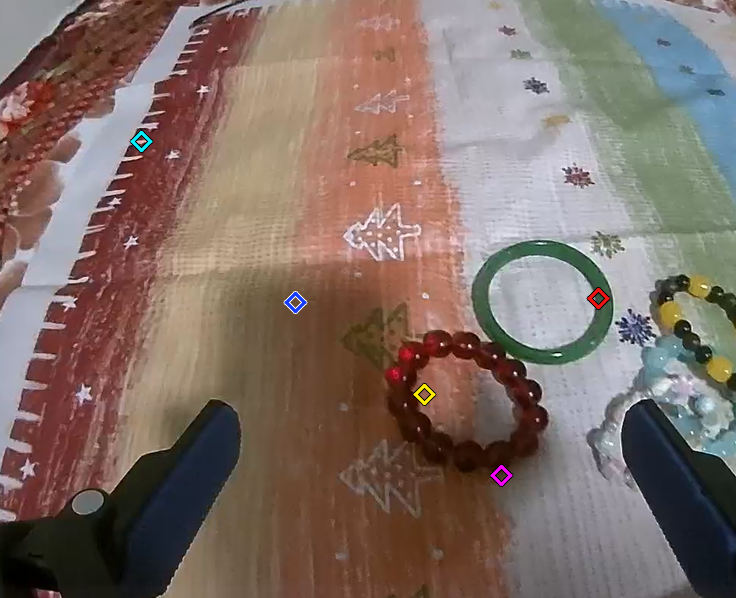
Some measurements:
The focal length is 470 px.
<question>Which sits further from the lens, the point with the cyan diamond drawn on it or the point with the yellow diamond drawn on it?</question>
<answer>The point with the cyan diamond drawn on it is the farther one.</answer>
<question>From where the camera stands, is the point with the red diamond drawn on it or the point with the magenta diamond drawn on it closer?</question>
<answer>The point with the magenta diamond drawn on it, I think.</answer>
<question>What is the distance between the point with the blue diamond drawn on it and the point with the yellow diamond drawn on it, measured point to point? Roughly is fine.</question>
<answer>About 0.08 meters, straight-line.</answer>
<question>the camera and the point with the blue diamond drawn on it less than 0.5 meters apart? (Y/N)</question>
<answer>Y.</answer>
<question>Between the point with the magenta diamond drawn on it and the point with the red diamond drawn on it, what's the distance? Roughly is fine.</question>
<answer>About 0.11 meters.</answer>
